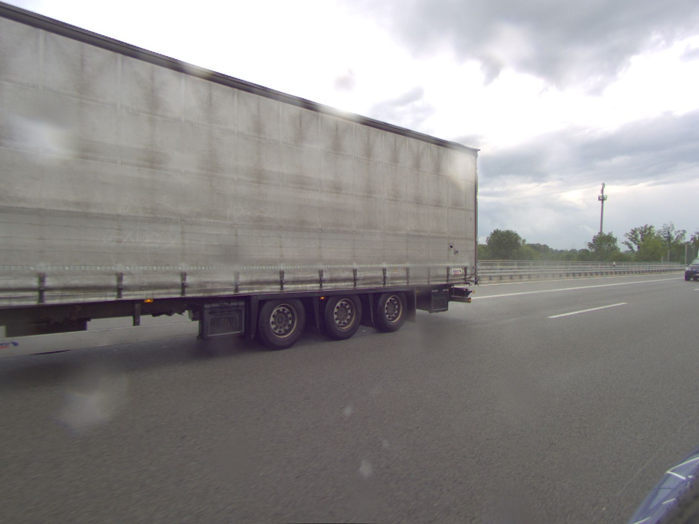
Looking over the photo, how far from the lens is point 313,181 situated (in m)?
7.15

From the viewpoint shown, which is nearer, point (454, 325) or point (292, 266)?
point (292, 266)

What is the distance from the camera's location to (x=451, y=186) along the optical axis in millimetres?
9824

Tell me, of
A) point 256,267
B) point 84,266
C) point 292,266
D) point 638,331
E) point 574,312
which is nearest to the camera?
point 84,266

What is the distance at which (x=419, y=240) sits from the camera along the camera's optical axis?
29.8ft

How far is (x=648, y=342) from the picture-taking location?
308 inches

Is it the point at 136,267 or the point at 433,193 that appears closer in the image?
the point at 136,267

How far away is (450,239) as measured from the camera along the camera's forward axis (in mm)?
9771

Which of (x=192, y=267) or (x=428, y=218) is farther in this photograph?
(x=428, y=218)

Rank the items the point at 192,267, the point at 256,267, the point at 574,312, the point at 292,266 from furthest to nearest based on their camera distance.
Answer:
the point at 574,312 → the point at 292,266 → the point at 256,267 → the point at 192,267

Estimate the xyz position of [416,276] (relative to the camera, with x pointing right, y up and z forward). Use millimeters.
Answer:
(1390, -279, 8991)

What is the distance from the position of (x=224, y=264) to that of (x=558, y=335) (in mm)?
6231

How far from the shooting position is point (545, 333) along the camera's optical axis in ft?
27.9

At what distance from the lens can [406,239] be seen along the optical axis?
880 centimetres

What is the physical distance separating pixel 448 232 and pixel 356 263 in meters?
2.92

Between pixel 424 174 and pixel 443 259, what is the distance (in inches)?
73.0

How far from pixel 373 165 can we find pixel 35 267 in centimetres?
554

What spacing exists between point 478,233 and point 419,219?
87.8 inches

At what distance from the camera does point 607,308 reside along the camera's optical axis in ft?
40.9

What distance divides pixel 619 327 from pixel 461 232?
373 centimetres

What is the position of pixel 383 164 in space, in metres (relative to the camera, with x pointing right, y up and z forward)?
(0.66, 1.80, 8.31)

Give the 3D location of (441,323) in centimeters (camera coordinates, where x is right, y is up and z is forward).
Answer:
(199, -129, 954)

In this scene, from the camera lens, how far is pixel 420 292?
365 inches
